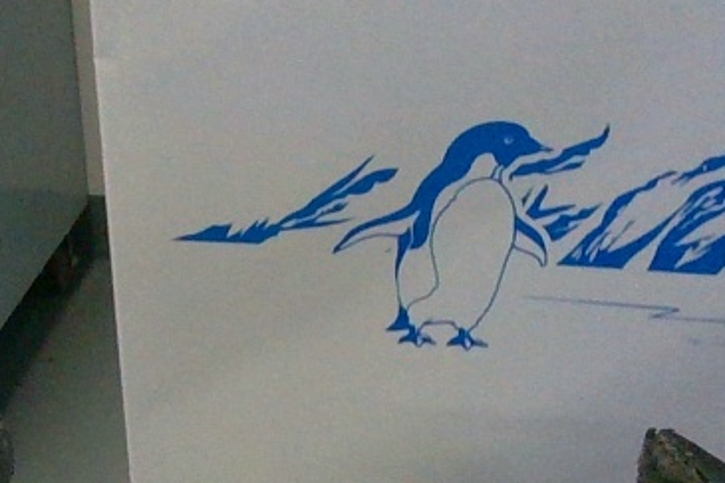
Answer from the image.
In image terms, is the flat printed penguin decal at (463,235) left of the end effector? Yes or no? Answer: no
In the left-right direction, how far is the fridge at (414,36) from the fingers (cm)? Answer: 5.9 centimeters to the right
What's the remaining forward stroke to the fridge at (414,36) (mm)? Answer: 260 millimeters
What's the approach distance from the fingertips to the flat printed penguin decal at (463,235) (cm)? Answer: 26.0 centimeters
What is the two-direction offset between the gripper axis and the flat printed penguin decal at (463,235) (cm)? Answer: 9.1 centimeters to the right, 9.8 centimeters down
